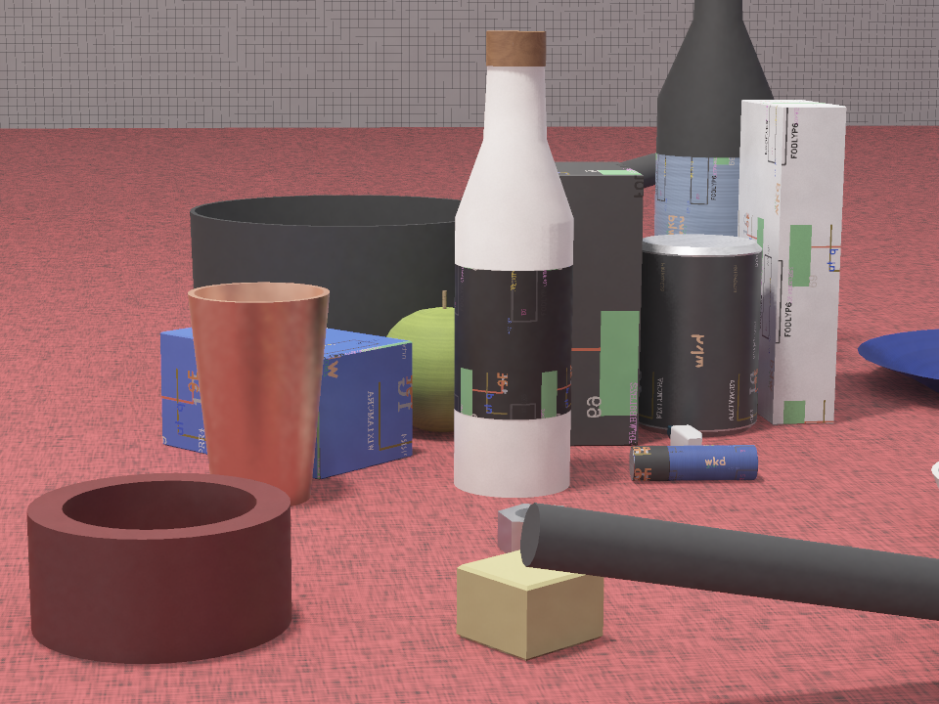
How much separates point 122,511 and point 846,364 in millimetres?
679

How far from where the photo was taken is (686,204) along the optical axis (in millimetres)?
1215

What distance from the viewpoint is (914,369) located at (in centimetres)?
125.6

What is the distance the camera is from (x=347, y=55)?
4022 mm

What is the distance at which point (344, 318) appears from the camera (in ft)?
3.705

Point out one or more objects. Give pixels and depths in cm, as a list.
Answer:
- box (794, 249): 110.3 cm
- plug (684, 435): 103.8 cm

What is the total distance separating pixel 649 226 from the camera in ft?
7.145

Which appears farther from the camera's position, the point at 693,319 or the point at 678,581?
the point at 693,319

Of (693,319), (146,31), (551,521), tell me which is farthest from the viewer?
(146,31)

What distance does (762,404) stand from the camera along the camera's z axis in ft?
3.739

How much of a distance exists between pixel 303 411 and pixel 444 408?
0.521ft

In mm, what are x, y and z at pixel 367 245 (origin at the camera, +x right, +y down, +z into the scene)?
(-61, -63, 1122)

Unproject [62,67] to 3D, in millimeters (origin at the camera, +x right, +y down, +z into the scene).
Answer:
(-850, -593, 3938)

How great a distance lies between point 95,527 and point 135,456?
1.068 feet

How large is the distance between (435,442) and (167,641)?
0.384 m

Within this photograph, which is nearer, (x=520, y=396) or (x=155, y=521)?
(x=155, y=521)

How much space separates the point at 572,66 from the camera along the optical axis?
410.0 cm

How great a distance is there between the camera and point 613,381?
1.057 metres
